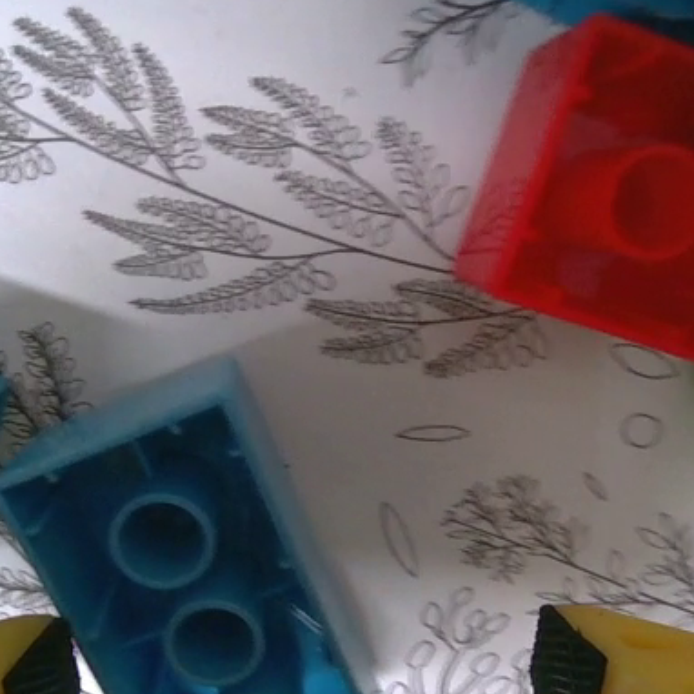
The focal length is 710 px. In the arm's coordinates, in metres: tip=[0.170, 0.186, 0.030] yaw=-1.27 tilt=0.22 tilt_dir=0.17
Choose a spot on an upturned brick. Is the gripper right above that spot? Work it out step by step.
Upturned brick: at (191, 611)
Where the gripper would land: (303, 622)
Offset right in the picture ≈ -0.015 m
Offset up in the picture ≈ 0.003 m
Picture right, in the arm's axes = (cos(yaw), sin(yaw)) = (cos(-1.27), sin(-1.27)) = (0.296, -0.955)
Picture up, in the arm's axes = (-sin(yaw), cos(yaw)) = (0.955, 0.296)
Move = offset right × picture right + offset up × picture up = -0.015 × (0.296, -0.955) + 0.003 × (0.955, 0.296) = (-0.002, 0.015) m
New position = tip + move = (0.170, 0.186) + (-0.002, 0.015) = (0.168, 0.201) m
Length of the move = √((-0.002)² + 0.015²) = 0.015 m
Lined up (within 0.02 m)? 0.015 < 0.02, so yes
